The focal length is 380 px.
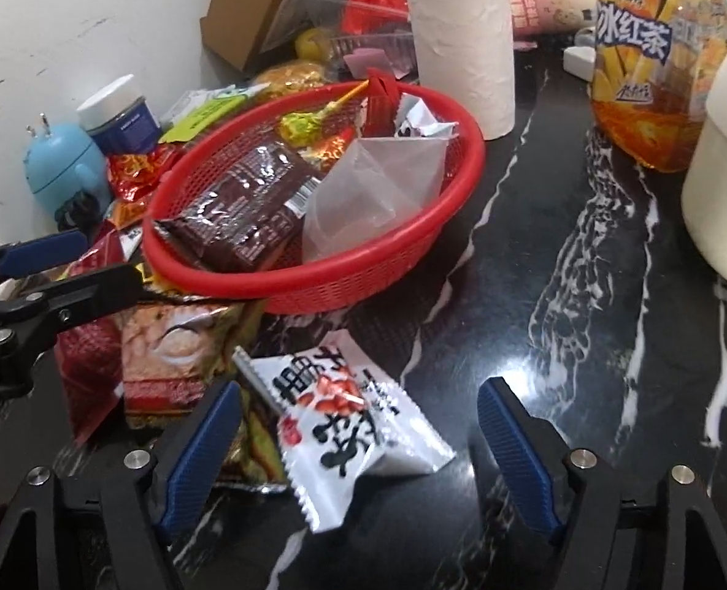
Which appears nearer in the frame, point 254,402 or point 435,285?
point 254,402

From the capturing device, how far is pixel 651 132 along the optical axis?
17.9 cm

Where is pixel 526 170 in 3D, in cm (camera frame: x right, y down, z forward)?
(10.8, -8.2, 22.4)

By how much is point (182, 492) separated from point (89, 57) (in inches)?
18.38

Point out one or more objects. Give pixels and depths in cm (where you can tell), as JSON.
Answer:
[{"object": "clear bag", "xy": [375, 186]}, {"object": "brown chocolate pack", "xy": [252, 214], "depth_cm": 17.0}, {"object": "red mesh basket", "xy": [369, 284]}, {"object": "paper roll", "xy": [461, 45], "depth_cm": 19.9}, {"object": "iced-tea bottle", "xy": [651, 57]}]

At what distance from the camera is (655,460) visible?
107 millimetres

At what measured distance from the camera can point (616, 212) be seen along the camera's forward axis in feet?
0.61

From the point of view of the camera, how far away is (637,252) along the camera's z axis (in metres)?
0.17

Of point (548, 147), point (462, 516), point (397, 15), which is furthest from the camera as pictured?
point (397, 15)

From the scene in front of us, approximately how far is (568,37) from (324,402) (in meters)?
0.52

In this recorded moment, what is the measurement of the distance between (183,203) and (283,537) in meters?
0.18

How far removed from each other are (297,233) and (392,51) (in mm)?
277

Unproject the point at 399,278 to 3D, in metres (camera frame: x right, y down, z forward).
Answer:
(0.018, -0.008, 0.191)

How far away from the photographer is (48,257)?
0.15 metres

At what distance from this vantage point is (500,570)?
0.10 meters

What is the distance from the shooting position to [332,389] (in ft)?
0.42

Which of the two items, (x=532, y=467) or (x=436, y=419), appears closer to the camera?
(x=532, y=467)

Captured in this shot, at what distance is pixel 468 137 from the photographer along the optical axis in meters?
0.16
